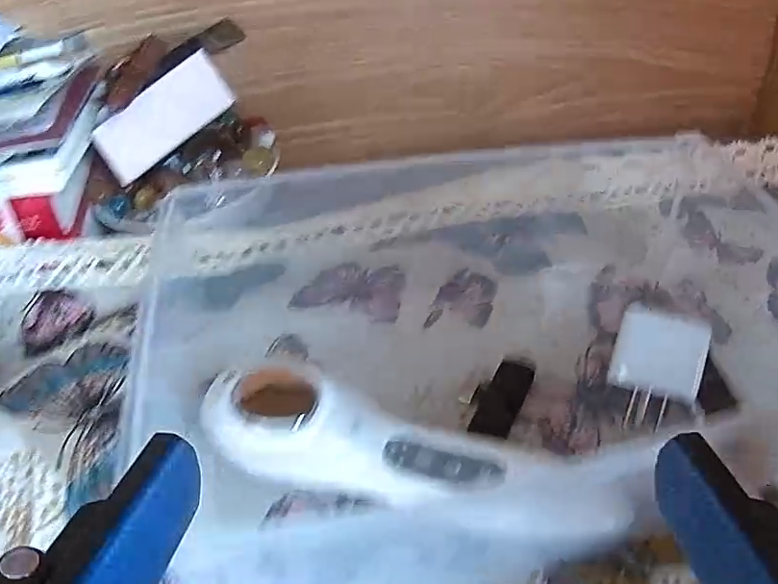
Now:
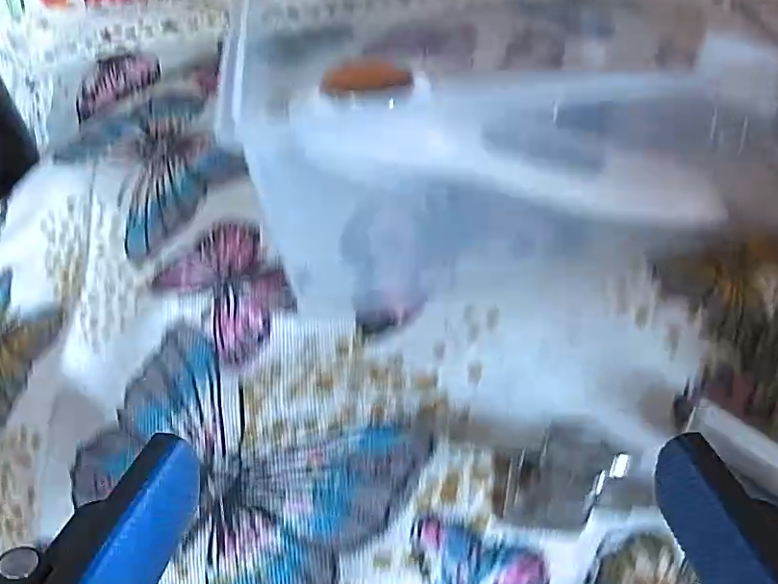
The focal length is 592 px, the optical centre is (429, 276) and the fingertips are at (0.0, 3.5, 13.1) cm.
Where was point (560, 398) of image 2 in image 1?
out of view
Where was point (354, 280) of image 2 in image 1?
out of view
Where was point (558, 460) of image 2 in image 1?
out of view
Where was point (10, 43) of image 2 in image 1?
out of view
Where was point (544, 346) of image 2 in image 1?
out of view
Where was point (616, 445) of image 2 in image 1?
out of view
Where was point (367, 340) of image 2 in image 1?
out of view
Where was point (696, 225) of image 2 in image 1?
[597, 535]
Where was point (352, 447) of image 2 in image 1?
out of view
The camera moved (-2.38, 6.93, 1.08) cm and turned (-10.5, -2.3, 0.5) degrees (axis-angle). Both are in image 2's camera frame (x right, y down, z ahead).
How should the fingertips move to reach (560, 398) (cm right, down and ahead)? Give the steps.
Same point in image 1: out of view, so can't triangulate
Estimated depth ≈ 15.3 cm
Right of the camera ≈ 3.5 cm
Down from the camera ≈ 3.3 cm
Offset = (right, down, depth) - fingertips = (3.5, 3.3, 15.3) - (0.0, 3.5, 13.1) = (3.5, -0.2, 2.2) cm
Would the fingertips close on that exact spot? no
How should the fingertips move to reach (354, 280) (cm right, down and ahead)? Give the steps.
Same point in image 1: out of view, so can't triangulate
Estimated depth ≈ 16.1 cm
Right of the camera = (x - centre x) · depth / focal length = (354 - 429) · 16.1 / 592 = -2.0 cm
Down from the camera = (y - centre y) · depth / focal length = (280 - 276) · 16.1 / 592 = 0.1 cm
Offset = (right, down, depth) - fingertips = (-2.0, 0.1, 16.1) - (0.0, 3.5, 13.1) = (-2.0, -3.4, 3.0) cm
Would the fingertips close on that exact spot? no
